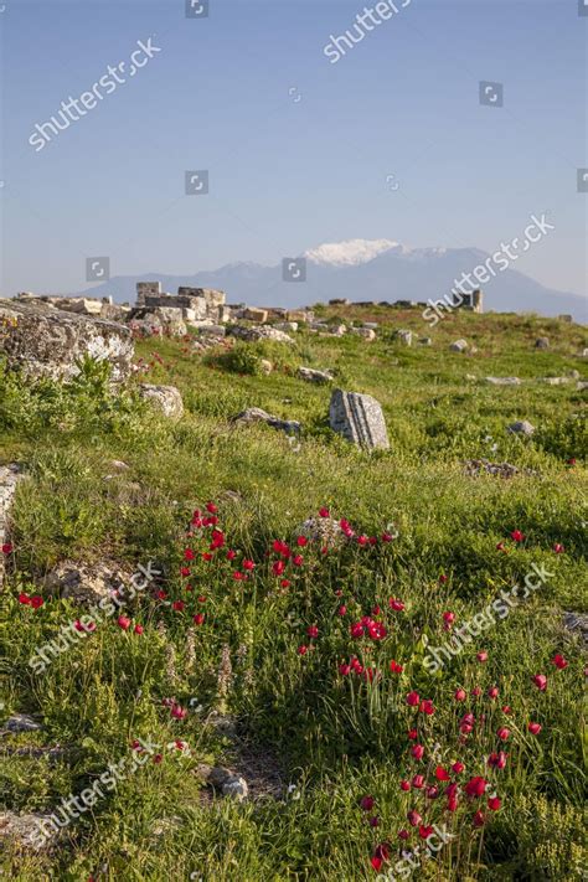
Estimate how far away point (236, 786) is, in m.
4.484
